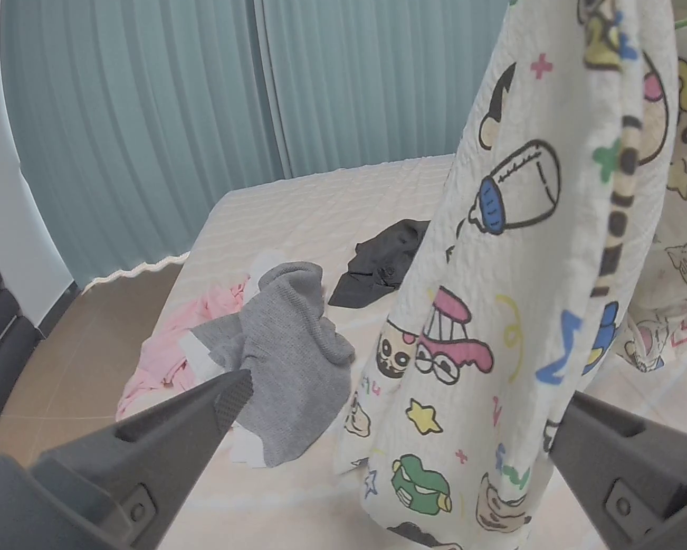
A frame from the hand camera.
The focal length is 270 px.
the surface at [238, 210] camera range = 95 cm.
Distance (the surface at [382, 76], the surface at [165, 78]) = 115 cm.
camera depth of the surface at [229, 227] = 84 cm.
